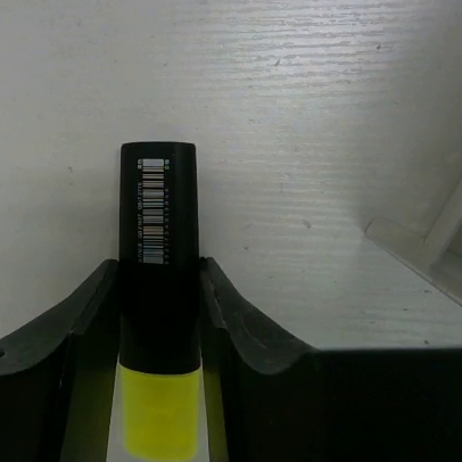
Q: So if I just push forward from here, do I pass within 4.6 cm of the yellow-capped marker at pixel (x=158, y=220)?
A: Yep
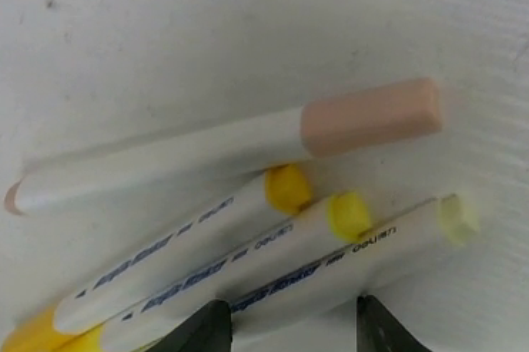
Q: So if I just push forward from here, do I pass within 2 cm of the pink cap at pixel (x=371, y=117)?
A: Nope
